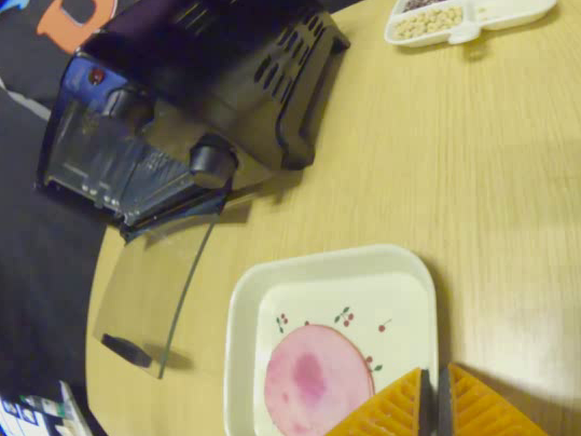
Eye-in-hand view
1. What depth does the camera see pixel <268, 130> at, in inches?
Approximately 9.6 in
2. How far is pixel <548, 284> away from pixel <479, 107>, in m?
Approximately 0.131 m
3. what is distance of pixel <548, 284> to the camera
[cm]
Approximately 11.2 cm
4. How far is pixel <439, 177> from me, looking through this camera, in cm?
Approximately 17.8 cm
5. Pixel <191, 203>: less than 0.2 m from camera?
No
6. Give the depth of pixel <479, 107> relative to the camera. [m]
Approximately 0.179 m
